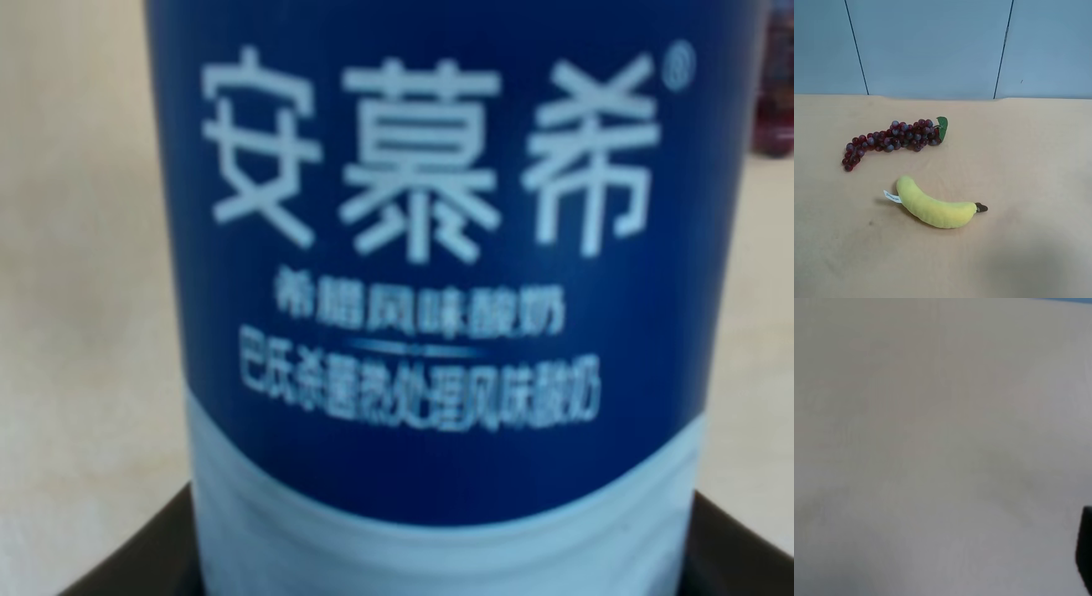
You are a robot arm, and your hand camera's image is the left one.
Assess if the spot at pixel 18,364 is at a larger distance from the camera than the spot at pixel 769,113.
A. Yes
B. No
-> A
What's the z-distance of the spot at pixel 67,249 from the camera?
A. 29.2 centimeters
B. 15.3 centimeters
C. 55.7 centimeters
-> A
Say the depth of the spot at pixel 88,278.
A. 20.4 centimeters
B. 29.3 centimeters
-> B
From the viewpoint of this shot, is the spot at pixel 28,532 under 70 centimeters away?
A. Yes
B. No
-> A
